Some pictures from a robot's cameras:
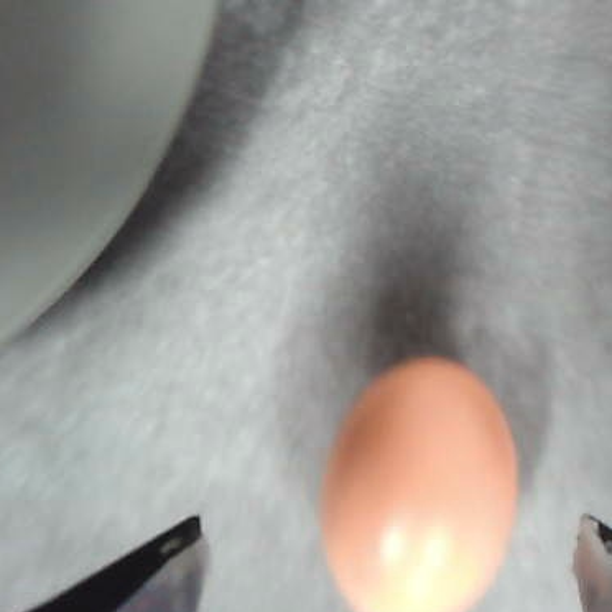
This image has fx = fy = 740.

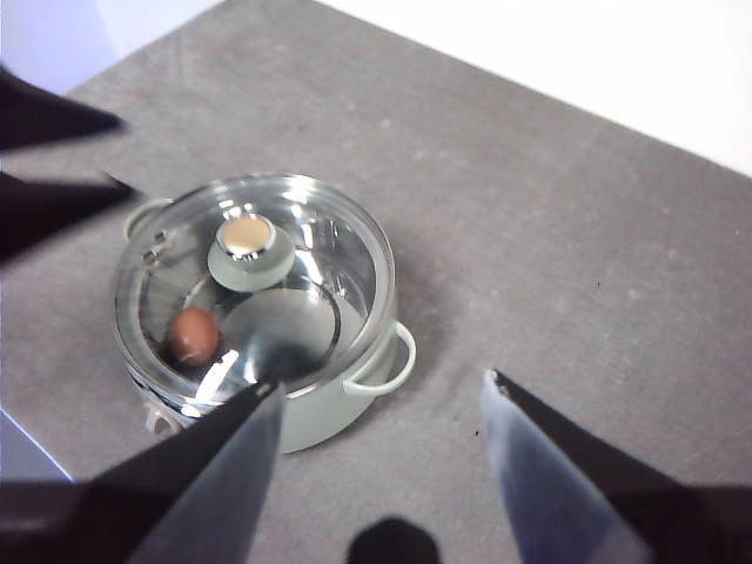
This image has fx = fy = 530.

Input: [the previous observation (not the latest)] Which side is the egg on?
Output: right
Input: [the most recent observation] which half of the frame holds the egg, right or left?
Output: left
